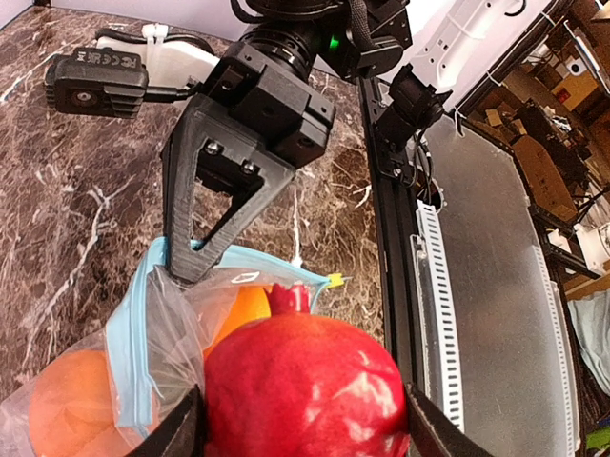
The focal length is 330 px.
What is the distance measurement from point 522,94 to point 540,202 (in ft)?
7.48

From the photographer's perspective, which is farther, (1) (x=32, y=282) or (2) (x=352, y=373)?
(1) (x=32, y=282)

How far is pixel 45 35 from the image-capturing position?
37.3cm

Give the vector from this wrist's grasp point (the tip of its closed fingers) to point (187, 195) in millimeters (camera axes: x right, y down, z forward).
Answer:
(-54, -70, 55)

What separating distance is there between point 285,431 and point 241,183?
0.13 metres

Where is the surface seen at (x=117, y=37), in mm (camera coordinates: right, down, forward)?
(-90, -96, 127)

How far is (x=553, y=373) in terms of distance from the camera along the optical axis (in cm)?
44.7

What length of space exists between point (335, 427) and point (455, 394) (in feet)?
1.25

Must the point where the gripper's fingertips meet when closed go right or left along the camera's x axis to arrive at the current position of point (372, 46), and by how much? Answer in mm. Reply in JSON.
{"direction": "right", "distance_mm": 52}

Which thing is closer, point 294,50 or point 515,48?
point 294,50

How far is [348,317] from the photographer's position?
1.153ft

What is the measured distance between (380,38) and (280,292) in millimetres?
204

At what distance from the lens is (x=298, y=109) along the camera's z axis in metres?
0.14

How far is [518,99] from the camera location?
285.4 cm

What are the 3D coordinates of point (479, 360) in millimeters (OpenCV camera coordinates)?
(262, 187, 393)

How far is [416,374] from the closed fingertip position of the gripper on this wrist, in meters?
0.31

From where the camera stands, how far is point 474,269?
0.48 m

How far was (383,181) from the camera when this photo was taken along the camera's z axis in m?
0.49

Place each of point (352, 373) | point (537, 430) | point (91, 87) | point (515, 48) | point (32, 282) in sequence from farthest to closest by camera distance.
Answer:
point (515, 48), point (537, 430), point (32, 282), point (91, 87), point (352, 373)

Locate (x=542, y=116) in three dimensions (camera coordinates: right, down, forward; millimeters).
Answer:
(2565, -1182, 2601)

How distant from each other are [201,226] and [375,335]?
0.744ft

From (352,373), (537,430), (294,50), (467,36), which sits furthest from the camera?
(537,430)

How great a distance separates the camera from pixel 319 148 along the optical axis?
0.506 feet

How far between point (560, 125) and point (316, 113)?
4.01m

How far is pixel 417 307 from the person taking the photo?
1.293 ft

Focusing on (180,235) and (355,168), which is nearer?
(180,235)

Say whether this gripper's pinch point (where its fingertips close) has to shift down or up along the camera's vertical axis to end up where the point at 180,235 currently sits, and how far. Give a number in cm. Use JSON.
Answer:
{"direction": "up", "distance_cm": 5.1}
